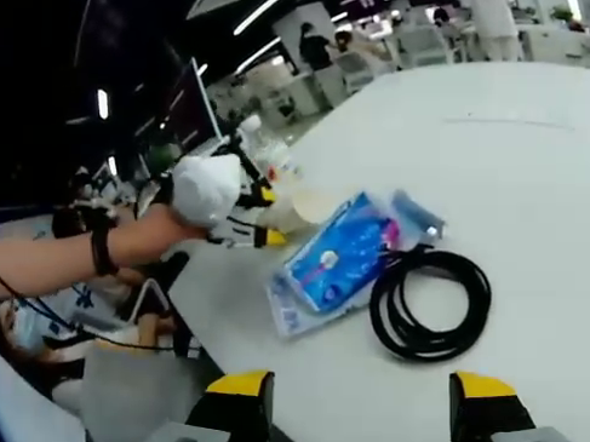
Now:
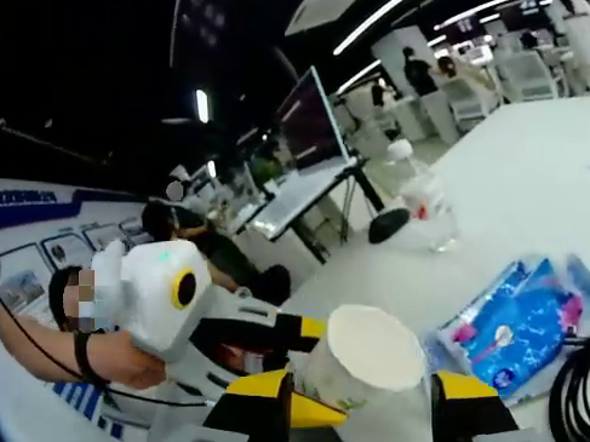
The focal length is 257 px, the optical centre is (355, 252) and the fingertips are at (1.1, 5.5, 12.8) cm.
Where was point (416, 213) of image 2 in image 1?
[267, 176]
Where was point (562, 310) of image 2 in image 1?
[384, 233]
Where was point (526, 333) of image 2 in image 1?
[350, 255]
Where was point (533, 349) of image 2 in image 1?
[356, 267]
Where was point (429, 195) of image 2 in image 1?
[276, 159]
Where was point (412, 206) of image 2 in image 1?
[264, 170]
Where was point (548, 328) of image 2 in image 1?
[369, 249]
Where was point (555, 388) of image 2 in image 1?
[373, 296]
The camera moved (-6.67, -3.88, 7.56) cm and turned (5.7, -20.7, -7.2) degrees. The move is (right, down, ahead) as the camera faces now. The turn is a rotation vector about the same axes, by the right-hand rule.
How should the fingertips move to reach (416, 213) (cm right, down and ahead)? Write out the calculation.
Match in image 1: (267, 176)
Lens distortion: too large to triangulate
Depth by eye ≈ 36.0 cm
Right of the camera ≈ 8.8 cm
Down from the camera ≈ -5.6 cm
Offset = (right, down, depth) - fingertips = (8.8, -5.6, 36.0) - (1.1, 5.5, 12.8) = (7.7, -11.1, 23.2) cm
If I closed now, would that point be between the fingertips? no
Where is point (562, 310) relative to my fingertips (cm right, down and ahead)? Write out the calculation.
Match in image 1: (384, 233)
Lens distortion: too large to triangulate
Depth by eye ≈ 18.1 cm
Right of the camera ≈ 19.8 cm
Down from the camera ≈ 5.6 cm
Offset = (right, down, depth) - fingertips = (19.8, 5.6, 18.1) - (1.1, 5.5, 12.8) = (18.7, 0.1, 5.3) cm
If I closed now, would that point be between the fingertips? no
